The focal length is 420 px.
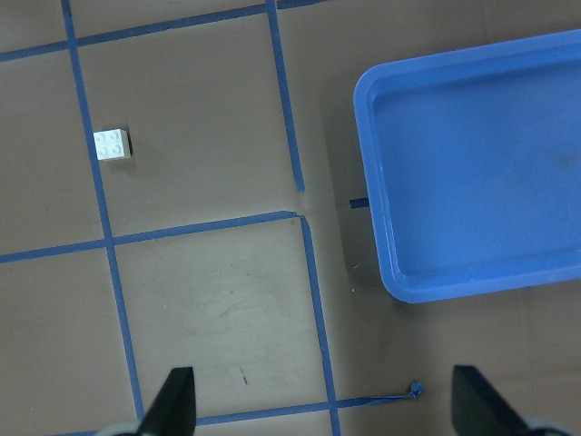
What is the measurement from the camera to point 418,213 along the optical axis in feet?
1.629

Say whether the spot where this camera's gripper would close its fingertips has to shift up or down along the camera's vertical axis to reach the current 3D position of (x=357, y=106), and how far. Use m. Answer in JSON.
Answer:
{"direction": "up", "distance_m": 0.181}

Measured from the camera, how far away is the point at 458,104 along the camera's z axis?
0.485m

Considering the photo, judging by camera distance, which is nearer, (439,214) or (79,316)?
(439,214)

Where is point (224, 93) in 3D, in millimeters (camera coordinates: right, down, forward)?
(-81, -150, 500)

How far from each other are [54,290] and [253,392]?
28.2 cm

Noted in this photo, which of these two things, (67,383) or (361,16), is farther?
(67,383)

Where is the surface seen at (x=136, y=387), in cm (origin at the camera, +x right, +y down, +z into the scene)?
(-19.8, 21.2, 53.2)

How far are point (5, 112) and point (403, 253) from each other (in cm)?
51.4

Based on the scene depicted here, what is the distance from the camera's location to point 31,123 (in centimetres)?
51.4

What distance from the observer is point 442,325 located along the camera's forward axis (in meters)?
0.507

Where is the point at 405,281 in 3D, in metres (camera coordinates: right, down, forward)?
(0.132, 0.072, 0.493)

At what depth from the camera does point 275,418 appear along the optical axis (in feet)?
1.725

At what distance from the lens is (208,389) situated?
528mm

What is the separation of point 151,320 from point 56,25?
1.227 feet

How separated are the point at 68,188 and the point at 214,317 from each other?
0.788 feet

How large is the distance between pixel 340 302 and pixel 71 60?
1.434 ft

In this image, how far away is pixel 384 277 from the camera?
1.554 feet

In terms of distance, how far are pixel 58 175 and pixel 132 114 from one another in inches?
4.74

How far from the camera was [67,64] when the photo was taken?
1.663 ft

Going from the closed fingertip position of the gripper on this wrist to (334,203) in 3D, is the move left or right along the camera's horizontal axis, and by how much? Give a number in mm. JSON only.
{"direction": "right", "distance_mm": 37}

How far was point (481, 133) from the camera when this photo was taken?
1.595 ft

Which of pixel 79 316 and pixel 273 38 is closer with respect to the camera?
pixel 273 38

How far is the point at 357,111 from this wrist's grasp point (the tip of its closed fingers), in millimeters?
354

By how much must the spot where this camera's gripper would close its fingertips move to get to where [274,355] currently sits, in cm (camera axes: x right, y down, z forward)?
(-3.5, 11.0, 36.0)
